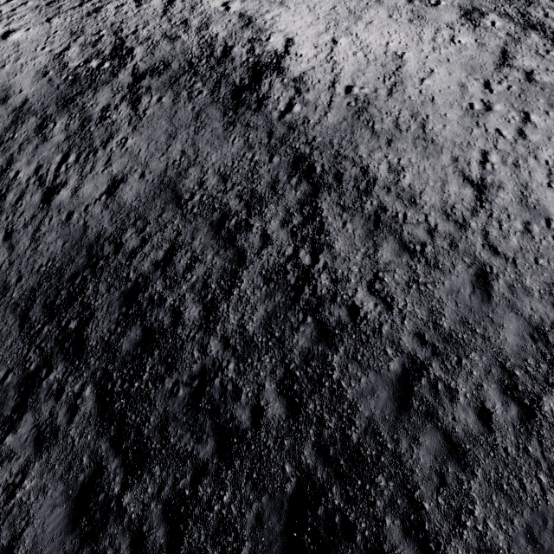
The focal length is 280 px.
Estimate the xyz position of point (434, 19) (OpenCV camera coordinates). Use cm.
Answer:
(1038, -1701, 1830)

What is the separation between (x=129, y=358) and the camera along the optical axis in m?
9.02

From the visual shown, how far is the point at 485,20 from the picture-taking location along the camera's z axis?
18.0m

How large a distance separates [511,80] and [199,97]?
52.9 feet

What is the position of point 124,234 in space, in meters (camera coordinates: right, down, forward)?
(-6.13, -1.72, 11.12)

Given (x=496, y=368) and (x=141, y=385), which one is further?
(x=141, y=385)

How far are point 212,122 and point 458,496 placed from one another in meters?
16.3

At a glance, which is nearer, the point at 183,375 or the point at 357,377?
the point at 357,377

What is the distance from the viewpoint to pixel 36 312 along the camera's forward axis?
401 inches

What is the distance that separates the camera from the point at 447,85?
14117 mm

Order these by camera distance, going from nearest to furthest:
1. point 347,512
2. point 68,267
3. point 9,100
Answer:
point 347,512 < point 68,267 < point 9,100

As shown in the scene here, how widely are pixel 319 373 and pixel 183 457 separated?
4386 millimetres

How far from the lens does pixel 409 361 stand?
7.82 metres

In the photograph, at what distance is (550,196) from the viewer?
397 inches

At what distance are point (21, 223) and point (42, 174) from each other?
2.73m

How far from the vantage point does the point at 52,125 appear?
47.5ft

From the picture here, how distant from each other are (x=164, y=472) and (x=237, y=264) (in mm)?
6455

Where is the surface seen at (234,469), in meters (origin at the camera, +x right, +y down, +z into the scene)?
(-1.13, 5.08, 7.30)

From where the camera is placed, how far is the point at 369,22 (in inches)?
720

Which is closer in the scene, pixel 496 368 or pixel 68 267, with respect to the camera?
pixel 496 368

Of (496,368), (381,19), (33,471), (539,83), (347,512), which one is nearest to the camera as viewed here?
(347,512)

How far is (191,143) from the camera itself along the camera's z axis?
42.9 feet

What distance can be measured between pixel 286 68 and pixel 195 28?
8.47 metres
